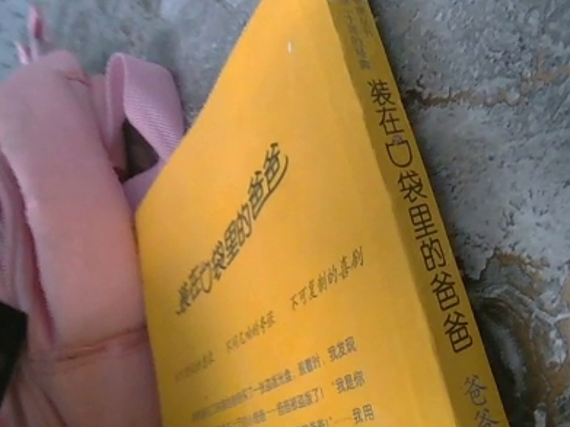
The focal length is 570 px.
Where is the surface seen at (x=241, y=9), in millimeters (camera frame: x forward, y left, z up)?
(193, 14, 66)

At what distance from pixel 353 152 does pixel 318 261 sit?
0.025 m

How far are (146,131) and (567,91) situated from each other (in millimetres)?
164

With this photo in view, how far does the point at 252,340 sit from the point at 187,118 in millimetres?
110

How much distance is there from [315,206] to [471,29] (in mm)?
46

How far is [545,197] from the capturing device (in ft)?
0.326

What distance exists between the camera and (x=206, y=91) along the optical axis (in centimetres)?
21.5

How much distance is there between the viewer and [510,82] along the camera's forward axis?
0.106 metres

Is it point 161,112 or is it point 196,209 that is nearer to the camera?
point 196,209

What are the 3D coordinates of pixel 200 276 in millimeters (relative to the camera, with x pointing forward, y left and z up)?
(178, 27, -20)

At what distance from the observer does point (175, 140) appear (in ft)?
0.735

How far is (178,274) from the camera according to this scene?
0.194 m

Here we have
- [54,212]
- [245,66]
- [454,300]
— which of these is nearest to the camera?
[454,300]

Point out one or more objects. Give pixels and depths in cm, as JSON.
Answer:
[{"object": "book", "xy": [287, 327], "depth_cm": 13.6}, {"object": "backpack", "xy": [40, 210], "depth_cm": 21.9}]

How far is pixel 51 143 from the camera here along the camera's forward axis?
237mm

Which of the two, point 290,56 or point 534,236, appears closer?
point 534,236

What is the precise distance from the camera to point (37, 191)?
0.222 meters

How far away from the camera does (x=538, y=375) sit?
3.90 inches
